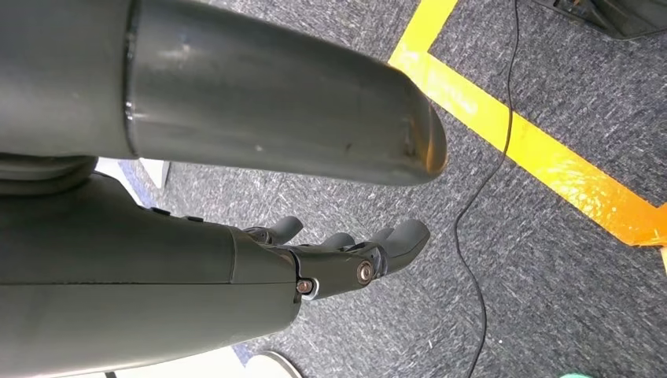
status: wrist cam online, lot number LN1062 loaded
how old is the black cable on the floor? Can't tell from the photo
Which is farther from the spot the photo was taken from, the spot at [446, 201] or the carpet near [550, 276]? spot at [446, 201]
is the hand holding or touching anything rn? No, the robot hand looks empty and isn't gripping anything.
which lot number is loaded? LN1062
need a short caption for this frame Dark robot hand above a taped carpet floor
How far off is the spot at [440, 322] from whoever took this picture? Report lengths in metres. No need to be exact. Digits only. 0.64
